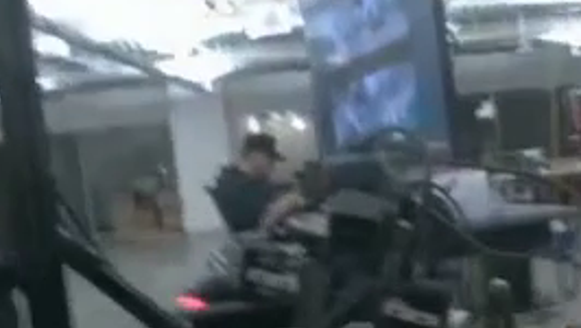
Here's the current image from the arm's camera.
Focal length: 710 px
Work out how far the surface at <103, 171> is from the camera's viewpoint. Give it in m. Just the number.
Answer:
4.77
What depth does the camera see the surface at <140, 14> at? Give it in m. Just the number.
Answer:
4.82
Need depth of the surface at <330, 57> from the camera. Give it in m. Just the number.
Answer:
1.52
